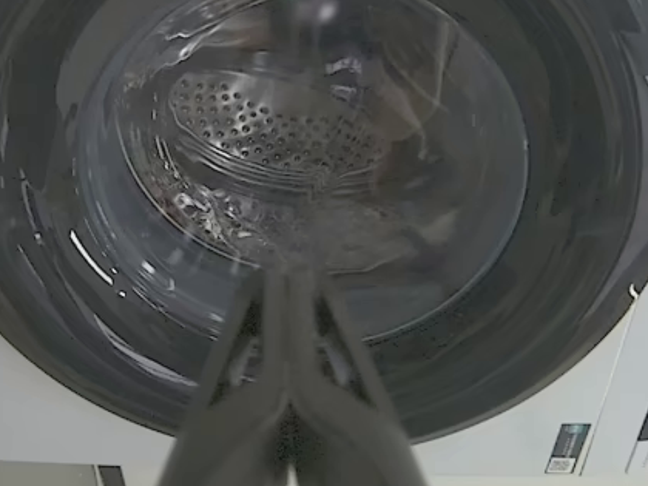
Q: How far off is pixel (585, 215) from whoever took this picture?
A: Roughly 20.1 in.
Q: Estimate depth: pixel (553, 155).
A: Roughly 19.4 in.
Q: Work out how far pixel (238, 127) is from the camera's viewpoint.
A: Roughly 21.5 in.
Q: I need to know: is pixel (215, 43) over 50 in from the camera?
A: No.
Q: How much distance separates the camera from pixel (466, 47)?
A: Roughly 18.4 in.
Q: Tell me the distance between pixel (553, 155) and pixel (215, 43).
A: Roughly 9.2 in.
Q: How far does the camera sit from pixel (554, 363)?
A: Roughly 22.3 in.
